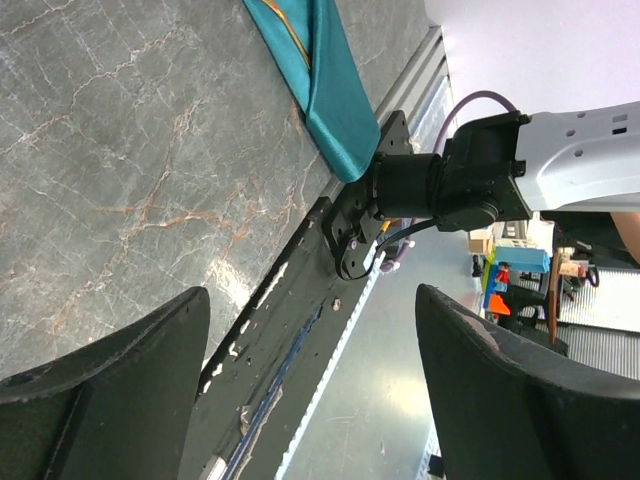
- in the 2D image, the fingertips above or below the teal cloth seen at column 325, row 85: below
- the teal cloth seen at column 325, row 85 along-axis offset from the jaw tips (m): 0.222
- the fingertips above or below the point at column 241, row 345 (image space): above
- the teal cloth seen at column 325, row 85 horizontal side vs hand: right
